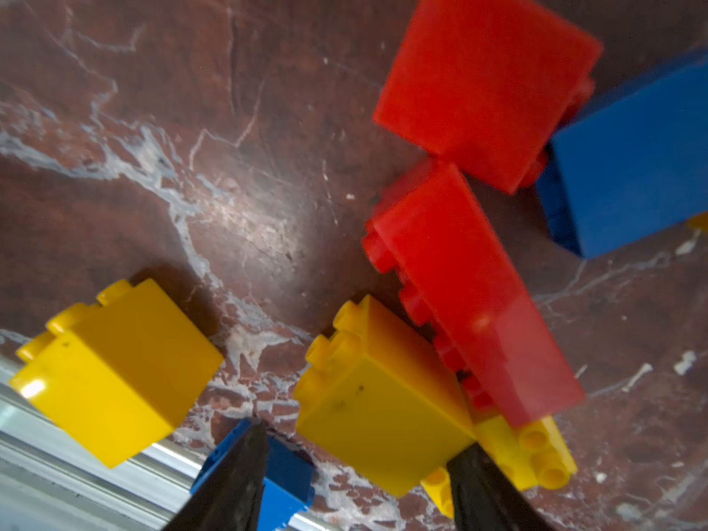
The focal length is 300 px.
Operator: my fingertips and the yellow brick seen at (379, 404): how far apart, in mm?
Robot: The gap is 25 millimetres.
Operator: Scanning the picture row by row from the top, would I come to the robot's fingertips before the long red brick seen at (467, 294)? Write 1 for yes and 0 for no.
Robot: 0.
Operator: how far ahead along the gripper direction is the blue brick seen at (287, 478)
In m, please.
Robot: Approx. 0.011 metres.
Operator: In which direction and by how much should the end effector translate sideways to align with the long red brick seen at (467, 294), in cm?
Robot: From here, 2.6 centimetres to the right.
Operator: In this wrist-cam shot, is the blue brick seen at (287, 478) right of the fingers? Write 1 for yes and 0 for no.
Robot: 0
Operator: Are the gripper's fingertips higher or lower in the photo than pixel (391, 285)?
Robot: The gripper's fingertips are lower in the photo.
